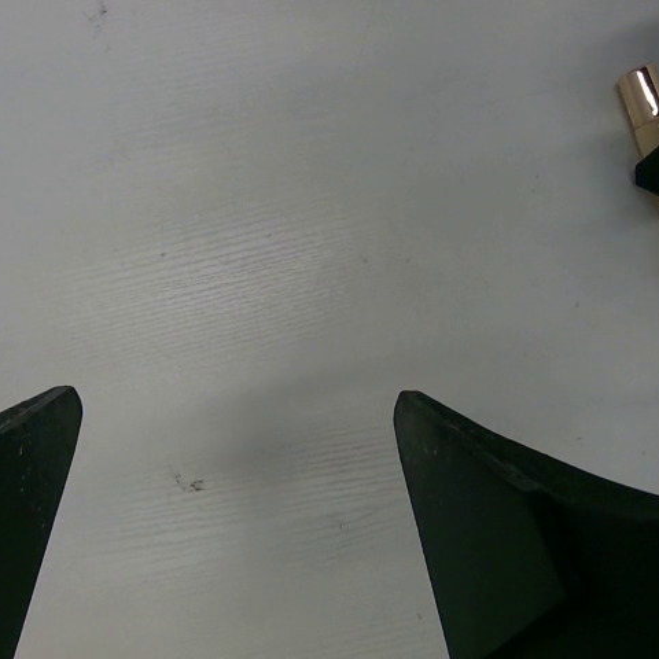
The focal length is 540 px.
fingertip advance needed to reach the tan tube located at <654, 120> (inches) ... 7.2
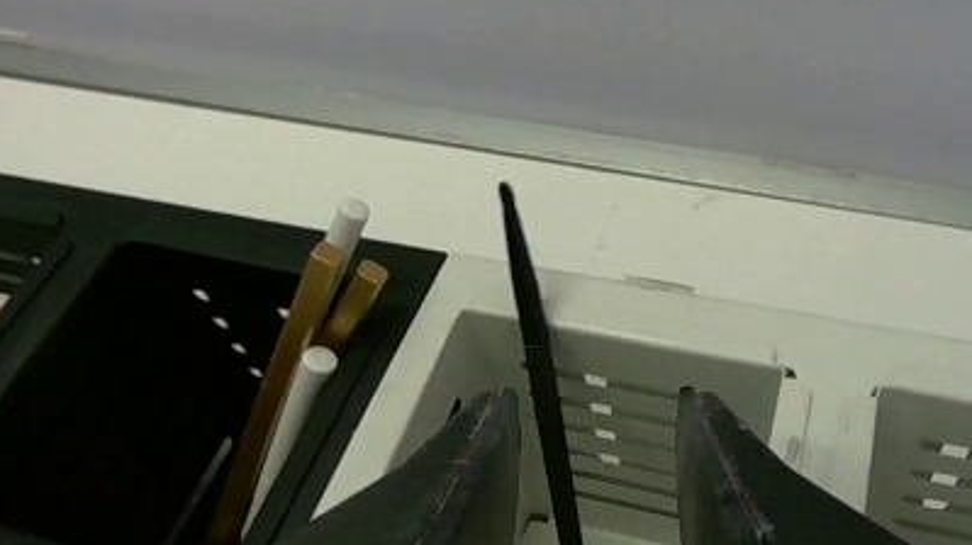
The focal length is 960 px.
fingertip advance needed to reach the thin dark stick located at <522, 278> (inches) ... 2.4
